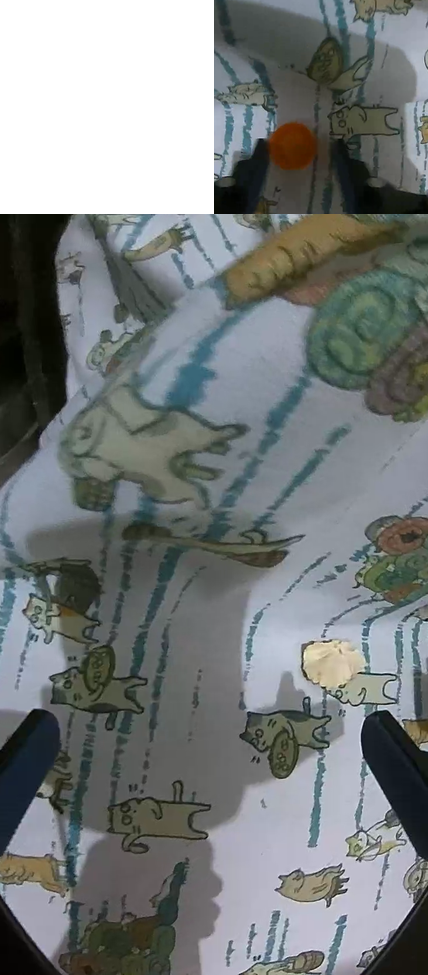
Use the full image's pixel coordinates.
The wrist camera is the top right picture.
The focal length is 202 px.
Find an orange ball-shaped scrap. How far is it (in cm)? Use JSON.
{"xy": [293, 147], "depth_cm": 12.6}
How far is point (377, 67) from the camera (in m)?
0.11
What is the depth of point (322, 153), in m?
0.13
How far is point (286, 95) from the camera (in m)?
0.14
